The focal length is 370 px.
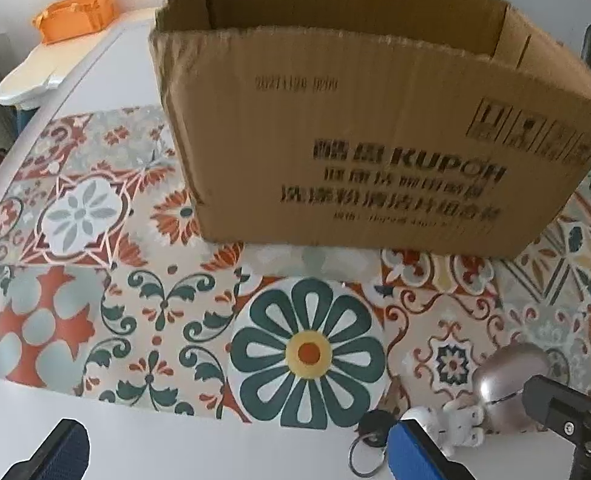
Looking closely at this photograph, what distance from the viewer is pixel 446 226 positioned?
0.222 meters

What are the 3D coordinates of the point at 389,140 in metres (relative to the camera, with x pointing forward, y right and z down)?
(0.169, 0.045, -0.048)

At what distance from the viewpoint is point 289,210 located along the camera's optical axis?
0.216 meters

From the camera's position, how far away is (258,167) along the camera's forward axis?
186 millimetres

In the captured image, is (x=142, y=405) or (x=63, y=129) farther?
(x=63, y=129)

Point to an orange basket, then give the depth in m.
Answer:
(76, 15), 1.023 m

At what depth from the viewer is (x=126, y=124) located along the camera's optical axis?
332mm

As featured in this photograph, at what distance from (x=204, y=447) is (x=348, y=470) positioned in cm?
8.0

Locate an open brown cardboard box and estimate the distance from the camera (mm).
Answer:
(364, 148), 174 mm

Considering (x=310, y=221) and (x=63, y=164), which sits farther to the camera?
(x=63, y=164)

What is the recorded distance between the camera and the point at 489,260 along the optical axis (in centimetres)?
25.5

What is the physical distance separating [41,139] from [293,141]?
31.7 cm

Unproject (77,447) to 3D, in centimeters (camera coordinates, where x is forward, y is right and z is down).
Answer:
(8.1, -6.2, 5.7)

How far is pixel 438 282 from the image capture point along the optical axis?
0.240 metres

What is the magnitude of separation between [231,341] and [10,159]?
12.59 inches

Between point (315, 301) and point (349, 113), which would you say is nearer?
point (349, 113)

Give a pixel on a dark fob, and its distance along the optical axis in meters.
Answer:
(376,428), 0.183 meters

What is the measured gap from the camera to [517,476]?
16.6cm

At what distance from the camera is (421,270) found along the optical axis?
0.801 ft
